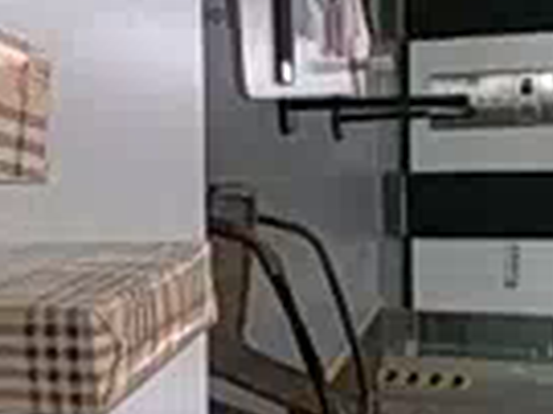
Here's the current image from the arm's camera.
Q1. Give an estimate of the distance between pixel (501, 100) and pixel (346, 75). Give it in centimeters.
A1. 834.8 cm

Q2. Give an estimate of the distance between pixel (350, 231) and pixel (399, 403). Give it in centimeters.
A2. 172.5 cm

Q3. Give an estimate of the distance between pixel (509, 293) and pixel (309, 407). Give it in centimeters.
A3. 865.3 cm

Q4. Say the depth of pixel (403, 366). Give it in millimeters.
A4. 8106 mm

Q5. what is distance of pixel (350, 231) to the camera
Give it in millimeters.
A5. 7326 mm

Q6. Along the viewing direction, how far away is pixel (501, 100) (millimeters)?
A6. 9976 mm

